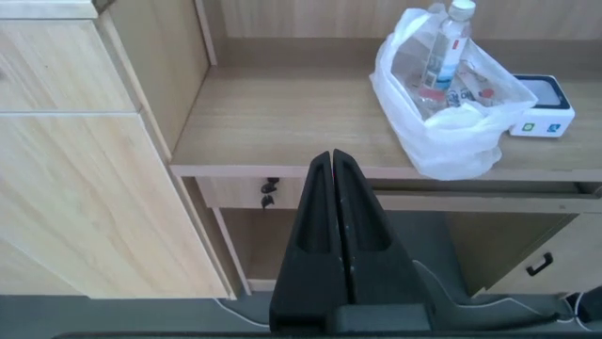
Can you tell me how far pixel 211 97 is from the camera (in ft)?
1.93

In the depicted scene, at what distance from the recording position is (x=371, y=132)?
1.749ft

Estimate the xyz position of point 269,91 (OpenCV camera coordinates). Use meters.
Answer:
(-0.060, -0.163, 0.598)

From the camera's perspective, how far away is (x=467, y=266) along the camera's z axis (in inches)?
37.44

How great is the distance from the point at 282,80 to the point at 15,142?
0.44 m

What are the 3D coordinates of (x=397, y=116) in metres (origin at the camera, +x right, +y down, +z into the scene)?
(0.145, -0.089, 0.459)

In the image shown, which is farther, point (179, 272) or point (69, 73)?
point (179, 272)

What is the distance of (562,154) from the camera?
0.51 m

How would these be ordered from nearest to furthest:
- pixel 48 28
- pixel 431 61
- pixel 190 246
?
pixel 48 28 < pixel 431 61 < pixel 190 246

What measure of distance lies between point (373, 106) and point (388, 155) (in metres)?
0.12

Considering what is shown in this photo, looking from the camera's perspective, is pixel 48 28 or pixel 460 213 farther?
pixel 460 213

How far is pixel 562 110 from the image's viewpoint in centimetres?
50.0

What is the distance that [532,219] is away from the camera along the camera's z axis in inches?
26.92

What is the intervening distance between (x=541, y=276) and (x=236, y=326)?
2.705ft

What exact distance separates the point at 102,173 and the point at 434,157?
19.96 inches

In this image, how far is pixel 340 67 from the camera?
2.130 ft

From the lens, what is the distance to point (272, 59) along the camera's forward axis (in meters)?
0.67
